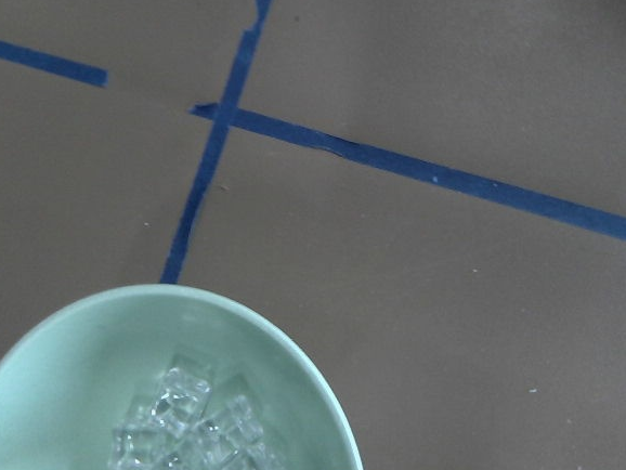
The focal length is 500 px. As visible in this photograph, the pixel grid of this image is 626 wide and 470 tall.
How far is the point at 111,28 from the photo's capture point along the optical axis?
10.92 inches

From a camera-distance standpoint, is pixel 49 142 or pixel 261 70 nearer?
pixel 261 70

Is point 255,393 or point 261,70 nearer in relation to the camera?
point 255,393

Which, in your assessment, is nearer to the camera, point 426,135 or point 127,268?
point 426,135

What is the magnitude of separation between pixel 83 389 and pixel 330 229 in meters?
0.129

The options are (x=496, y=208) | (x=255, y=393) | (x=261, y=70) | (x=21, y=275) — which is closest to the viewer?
(x=255, y=393)

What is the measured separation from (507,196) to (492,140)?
0.092ft

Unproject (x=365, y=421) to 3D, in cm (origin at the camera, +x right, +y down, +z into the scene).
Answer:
(2.6, 9.1, 24.5)

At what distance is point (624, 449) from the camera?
0.224 metres

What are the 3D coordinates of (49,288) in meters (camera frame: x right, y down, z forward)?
(-0.146, 0.030, 0.278)

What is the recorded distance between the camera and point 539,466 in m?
0.230

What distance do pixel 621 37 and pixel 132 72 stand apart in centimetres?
24.6

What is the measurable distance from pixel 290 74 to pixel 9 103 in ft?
0.540

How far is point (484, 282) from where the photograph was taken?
23.8 centimetres

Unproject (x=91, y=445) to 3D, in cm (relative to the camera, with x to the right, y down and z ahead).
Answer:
(-8.9, 8.4, 20.1)

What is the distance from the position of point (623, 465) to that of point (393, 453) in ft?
0.338

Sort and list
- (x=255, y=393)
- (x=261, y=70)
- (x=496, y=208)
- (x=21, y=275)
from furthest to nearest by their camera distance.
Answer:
(x=21, y=275) → (x=261, y=70) → (x=496, y=208) → (x=255, y=393)

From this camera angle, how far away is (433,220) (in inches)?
9.56

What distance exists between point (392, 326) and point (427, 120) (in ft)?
0.335

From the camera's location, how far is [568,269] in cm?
23.2

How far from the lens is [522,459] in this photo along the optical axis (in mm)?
232

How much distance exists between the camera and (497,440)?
0.234 metres

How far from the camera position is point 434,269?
0.794 ft
